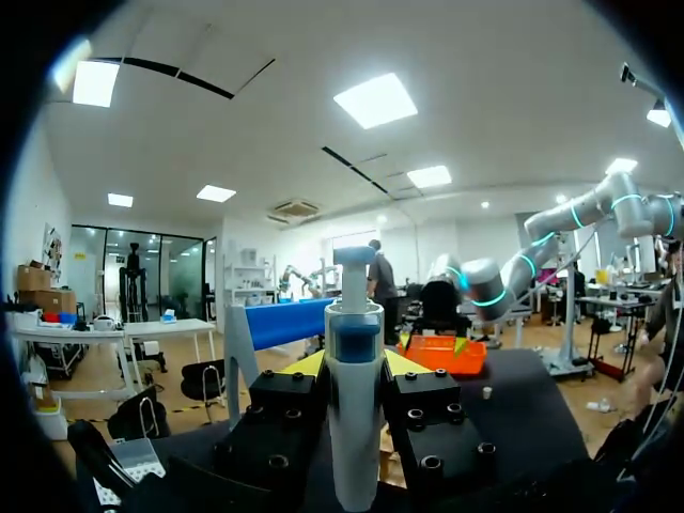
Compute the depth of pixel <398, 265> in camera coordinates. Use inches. 225in, roughly.
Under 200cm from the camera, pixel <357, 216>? no
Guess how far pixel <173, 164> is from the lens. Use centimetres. It's roughly 206cm from the lens.
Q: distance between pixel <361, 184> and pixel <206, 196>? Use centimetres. roughly 267cm
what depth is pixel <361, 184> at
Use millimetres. Approximately 3493mm.
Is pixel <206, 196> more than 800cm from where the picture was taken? no
